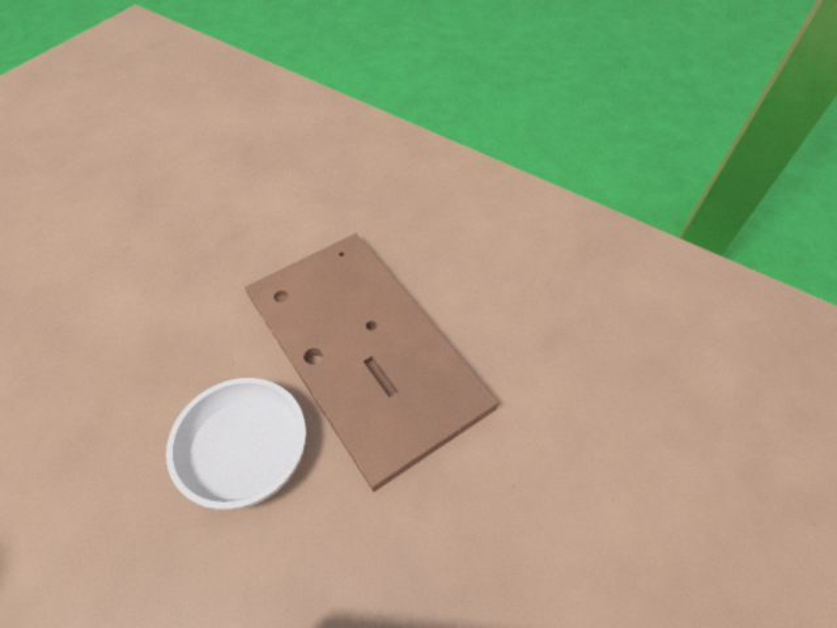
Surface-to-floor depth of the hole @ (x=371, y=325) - 0.8cm
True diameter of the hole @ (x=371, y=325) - 0.8cm
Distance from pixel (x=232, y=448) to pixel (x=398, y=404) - 10.2cm
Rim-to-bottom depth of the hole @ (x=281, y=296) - 0.5cm
